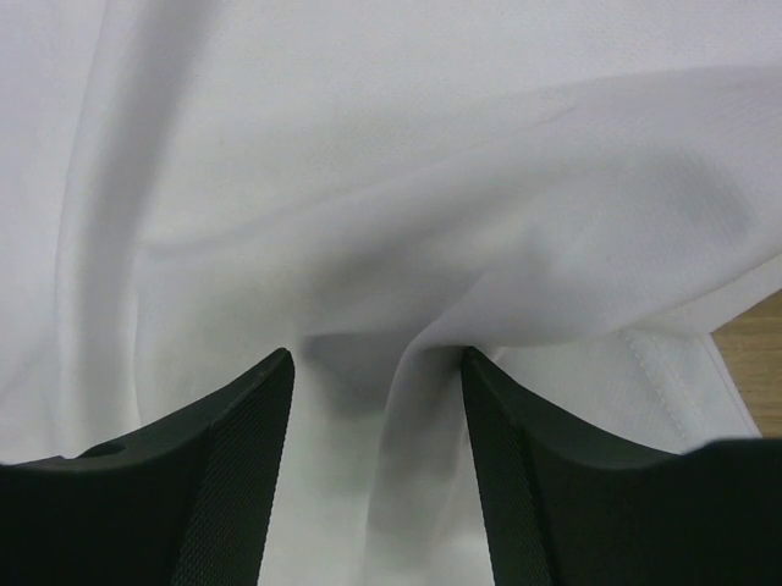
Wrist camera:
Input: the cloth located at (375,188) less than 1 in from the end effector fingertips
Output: No
